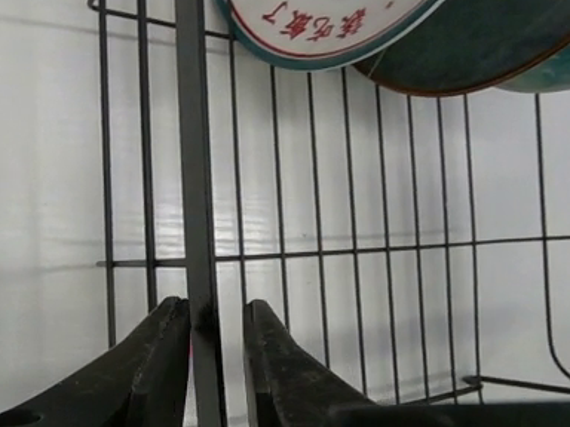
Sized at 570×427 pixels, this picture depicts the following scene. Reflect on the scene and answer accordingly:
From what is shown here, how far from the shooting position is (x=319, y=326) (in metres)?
0.342

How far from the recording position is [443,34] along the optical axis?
0.989 ft

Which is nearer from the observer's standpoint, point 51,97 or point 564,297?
point 51,97

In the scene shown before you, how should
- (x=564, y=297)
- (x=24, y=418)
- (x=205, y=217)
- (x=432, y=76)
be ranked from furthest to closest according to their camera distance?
(x=564, y=297), (x=432, y=76), (x=205, y=217), (x=24, y=418)

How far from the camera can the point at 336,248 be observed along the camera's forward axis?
0.354 meters

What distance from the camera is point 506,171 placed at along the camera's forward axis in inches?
17.97

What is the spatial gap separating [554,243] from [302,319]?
0.258 metres

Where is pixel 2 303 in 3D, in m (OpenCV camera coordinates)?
(-0.125, 0.039, 0.244)

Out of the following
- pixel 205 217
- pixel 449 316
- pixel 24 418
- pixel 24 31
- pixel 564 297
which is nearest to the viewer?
pixel 24 418

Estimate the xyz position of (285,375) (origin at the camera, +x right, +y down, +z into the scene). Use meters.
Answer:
(0.000, 0.026, 0.093)

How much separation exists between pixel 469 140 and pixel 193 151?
32.8 cm

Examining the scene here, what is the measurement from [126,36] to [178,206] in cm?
8.9

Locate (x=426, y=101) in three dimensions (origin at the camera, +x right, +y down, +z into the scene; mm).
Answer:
(96, -76, 413)

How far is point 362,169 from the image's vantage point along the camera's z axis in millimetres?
373

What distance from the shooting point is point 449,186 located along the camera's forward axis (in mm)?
416

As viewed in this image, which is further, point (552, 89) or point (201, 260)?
point (552, 89)

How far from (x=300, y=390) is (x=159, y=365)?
34mm

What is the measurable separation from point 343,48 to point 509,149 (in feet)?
0.813

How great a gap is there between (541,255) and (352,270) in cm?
19.8

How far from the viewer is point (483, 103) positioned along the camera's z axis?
44.8 centimetres

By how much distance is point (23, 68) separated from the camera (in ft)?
0.849

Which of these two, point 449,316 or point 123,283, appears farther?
point 449,316

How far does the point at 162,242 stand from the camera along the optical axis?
0.947ft
